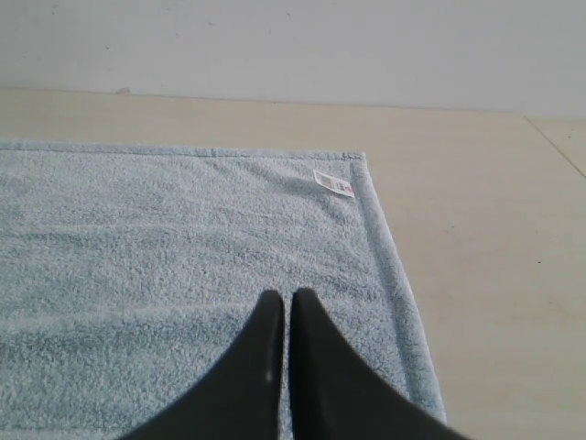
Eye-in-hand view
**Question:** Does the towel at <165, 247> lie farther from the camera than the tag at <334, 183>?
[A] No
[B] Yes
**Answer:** [A] No

